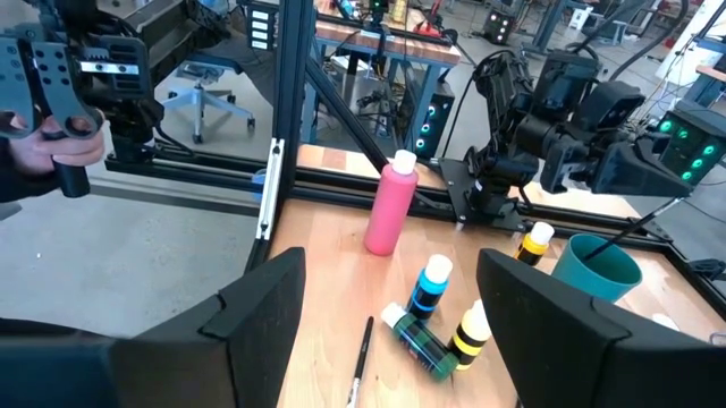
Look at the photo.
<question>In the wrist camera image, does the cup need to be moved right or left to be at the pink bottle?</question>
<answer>left</answer>
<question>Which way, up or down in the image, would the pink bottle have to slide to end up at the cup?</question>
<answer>down</answer>
